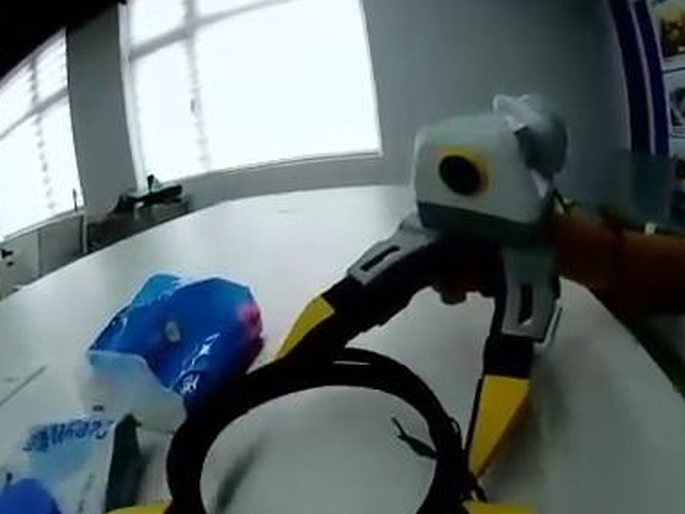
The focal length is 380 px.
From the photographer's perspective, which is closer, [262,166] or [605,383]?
[605,383]

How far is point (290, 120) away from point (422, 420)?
7.288 ft

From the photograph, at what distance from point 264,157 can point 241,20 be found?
986 mm

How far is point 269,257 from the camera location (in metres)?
0.587

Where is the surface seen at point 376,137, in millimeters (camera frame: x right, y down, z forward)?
(194, -692, 2094)

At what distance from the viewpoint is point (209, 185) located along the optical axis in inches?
92.84

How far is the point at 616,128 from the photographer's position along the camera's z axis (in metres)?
1.640

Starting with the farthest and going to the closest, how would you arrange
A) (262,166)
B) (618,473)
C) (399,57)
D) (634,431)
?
(262,166), (399,57), (634,431), (618,473)

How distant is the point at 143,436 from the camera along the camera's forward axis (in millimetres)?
194

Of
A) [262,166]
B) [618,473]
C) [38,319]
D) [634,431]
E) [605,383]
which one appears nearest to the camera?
[618,473]

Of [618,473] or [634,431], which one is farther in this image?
[634,431]

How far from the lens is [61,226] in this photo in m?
2.053

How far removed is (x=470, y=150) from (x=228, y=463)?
204 mm

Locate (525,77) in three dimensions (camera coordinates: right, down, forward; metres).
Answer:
(0.986, -1.031, 1.724)

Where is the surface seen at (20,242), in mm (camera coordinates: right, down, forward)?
(-2884, -307, 2494)

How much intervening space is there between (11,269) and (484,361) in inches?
131.04

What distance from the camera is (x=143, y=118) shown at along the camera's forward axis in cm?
240.0

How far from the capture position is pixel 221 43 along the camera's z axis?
83.43 inches

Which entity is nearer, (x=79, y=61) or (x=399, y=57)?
(x=399, y=57)

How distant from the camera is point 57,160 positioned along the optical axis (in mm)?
2608

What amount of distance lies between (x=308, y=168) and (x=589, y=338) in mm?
2050

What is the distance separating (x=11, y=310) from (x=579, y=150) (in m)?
2.437

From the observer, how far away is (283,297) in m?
0.401
